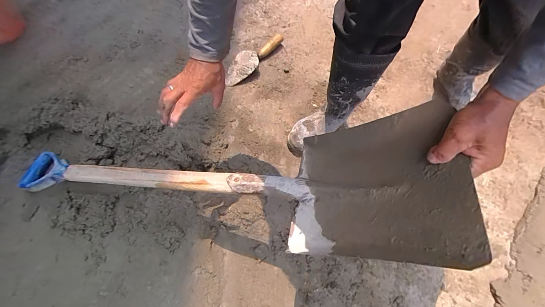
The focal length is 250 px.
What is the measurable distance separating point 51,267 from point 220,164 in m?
0.51

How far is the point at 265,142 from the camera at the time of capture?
0.80m

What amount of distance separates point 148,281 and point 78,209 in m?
0.29

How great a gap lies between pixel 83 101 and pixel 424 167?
986 mm

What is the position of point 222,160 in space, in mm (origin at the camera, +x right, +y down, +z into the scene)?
(-143, 19, 713)

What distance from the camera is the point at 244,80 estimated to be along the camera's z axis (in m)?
0.90

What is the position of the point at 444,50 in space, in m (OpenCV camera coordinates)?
(0.756, -0.451, 1.098)

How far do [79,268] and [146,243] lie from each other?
171 millimetres

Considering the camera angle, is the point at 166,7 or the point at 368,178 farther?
the point at 166,7

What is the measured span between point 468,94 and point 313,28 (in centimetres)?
63.1

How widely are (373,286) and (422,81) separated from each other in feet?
2.62

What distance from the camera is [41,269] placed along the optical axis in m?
0.64

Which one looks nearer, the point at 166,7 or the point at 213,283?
the point at 213,283

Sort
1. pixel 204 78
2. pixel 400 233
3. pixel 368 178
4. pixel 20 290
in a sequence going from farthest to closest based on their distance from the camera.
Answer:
1. pixel 20 290
2. pixel 204 78
3. pixel 368 178
4. pixel 400 233

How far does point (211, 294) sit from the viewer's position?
0.64 metres

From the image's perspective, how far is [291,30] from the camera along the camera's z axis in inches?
40.74

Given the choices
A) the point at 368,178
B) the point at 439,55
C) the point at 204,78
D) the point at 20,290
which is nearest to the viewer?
the point at 368,178

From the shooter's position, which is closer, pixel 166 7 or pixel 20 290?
pixel 20 290

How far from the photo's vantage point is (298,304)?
641 millimetres

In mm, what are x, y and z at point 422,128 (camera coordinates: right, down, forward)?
(235, -39, 390)

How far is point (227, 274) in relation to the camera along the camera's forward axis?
66.2 cm

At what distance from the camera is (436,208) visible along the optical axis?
0.33m

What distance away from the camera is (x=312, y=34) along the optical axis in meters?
1.03
